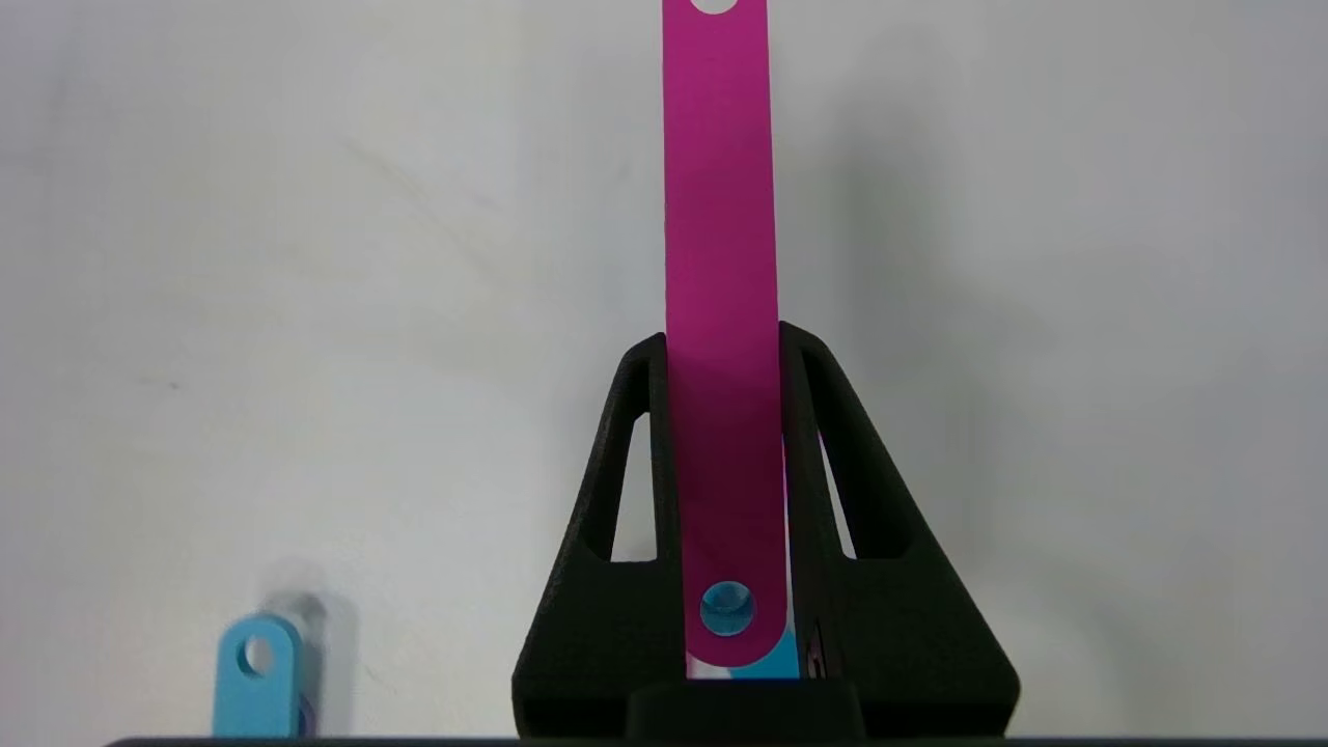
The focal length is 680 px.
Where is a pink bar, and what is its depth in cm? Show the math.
Position in the image: (721, 292)
Opposite edges: (668, 334), (777, 330)
Size in pixels = sqrt((777 - 668)**2 + (334 - 330)**2) = 109 px
Real size ~ 1.9 cm
Distance from the camera = focal length * real size / size in pixels = 680 * 1.9 / 109 = 11.9 cm
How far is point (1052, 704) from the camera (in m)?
0.164
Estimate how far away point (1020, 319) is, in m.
0.177
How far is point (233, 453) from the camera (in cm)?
18.8
